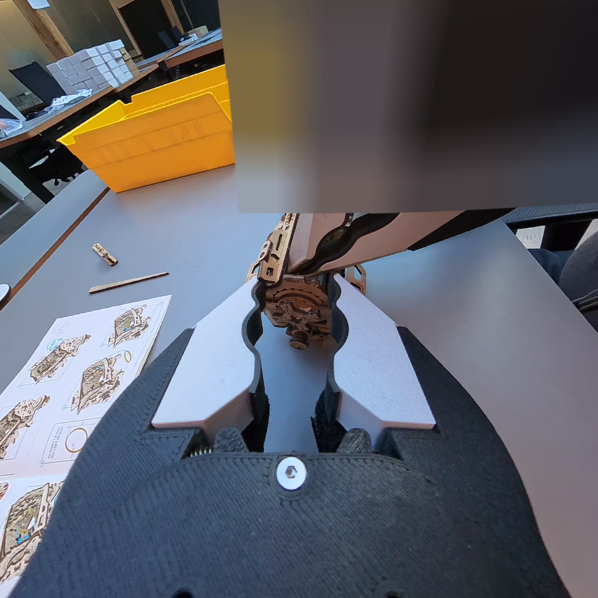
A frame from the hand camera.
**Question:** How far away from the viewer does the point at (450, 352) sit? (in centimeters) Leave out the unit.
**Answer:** 16.1

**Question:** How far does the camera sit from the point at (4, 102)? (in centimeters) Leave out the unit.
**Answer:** 355.3

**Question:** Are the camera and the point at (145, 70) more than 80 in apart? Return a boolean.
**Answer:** True

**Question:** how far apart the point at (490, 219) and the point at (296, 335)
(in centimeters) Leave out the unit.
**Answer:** 11.5

